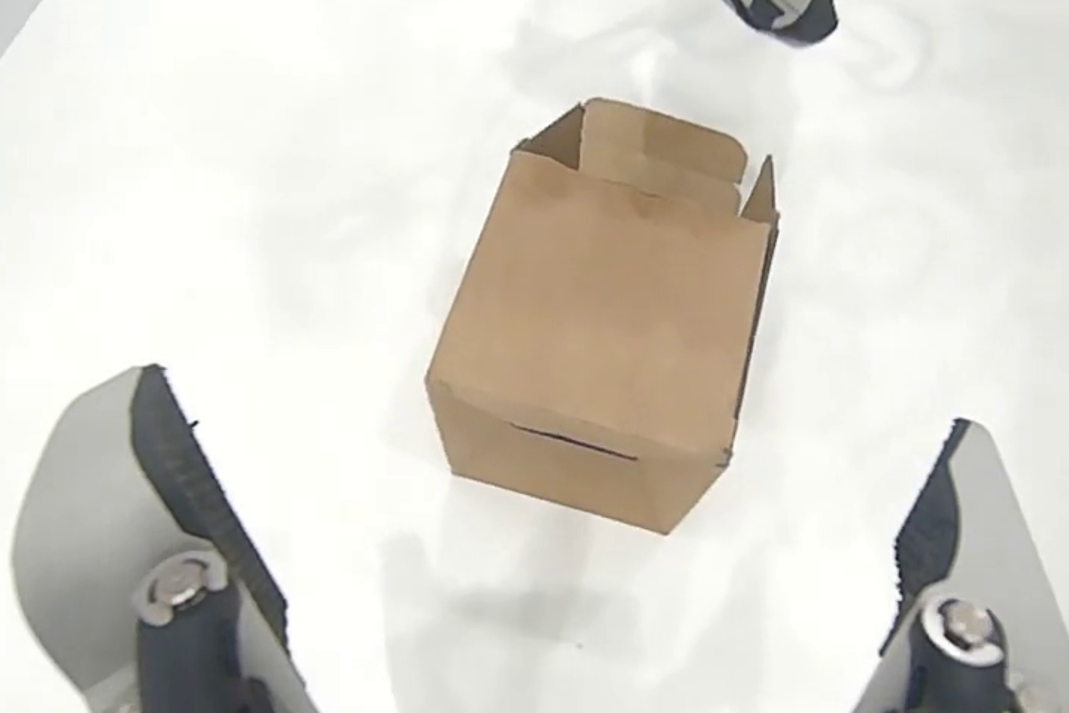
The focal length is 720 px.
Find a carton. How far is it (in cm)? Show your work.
Pixel: (615, 316)
Edge pixels: (467, 267), (752, 350)
Size in pixels = √((752 - 467)² + (350 - 267)²) = 297 px
Physical size ≈ 8.0 cm
Depth = focal length · physical size / size in pixels = 720 · 8.0 / 297 = 19.4 cm
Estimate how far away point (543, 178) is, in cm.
20.8
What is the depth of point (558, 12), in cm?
34.8
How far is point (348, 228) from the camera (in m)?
0.289
